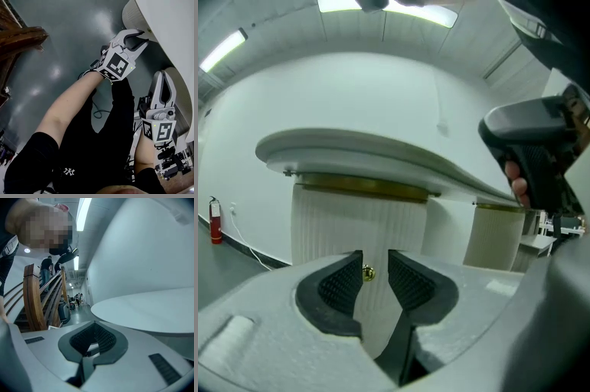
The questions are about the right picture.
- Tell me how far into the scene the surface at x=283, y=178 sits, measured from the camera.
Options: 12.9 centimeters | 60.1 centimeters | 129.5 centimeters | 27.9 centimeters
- 60.1 centimeters
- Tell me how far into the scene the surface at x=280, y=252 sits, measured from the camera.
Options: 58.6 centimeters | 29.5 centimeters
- 58.6 centimeters
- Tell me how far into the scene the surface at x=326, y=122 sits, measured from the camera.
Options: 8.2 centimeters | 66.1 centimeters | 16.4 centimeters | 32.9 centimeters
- 66.1 centimeters
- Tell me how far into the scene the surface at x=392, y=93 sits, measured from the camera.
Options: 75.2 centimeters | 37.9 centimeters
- 75.2 centimeters
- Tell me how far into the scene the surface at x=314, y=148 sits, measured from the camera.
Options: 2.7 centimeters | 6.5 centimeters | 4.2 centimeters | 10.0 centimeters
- 10.0 centimeters
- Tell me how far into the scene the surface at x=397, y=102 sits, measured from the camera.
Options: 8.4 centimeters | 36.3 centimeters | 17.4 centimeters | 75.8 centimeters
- 75.8 centimeters
